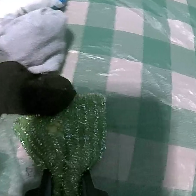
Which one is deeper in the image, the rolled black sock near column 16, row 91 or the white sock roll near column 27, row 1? The white sock roll
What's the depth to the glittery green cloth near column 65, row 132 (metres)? 0.113 m
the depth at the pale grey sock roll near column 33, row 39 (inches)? 4.6 in
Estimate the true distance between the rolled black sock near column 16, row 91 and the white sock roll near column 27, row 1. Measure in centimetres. 9.7 cm
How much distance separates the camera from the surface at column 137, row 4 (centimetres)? 18.2 cm
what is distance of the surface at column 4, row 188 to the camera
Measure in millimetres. 110 mm
